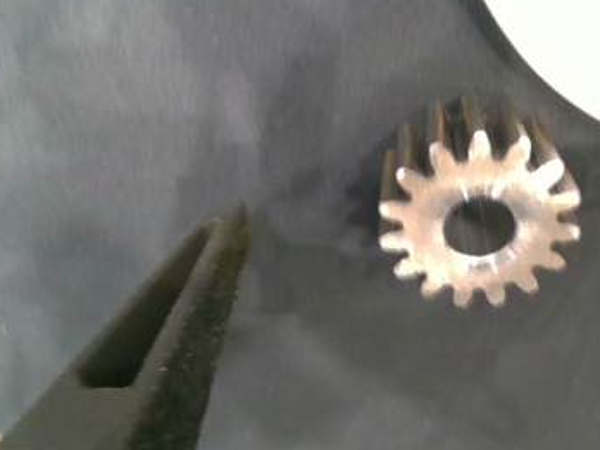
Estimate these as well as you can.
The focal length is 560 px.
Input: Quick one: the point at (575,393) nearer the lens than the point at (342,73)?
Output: nope
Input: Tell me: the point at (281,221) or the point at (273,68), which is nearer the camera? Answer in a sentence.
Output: The point at (273,68) is closer.
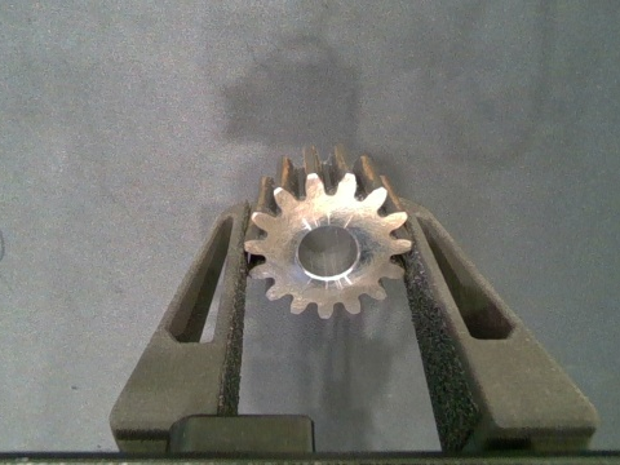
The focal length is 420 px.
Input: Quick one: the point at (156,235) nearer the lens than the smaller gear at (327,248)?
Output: nope
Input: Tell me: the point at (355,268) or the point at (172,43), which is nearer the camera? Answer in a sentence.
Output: The point at (355,268) is closer.
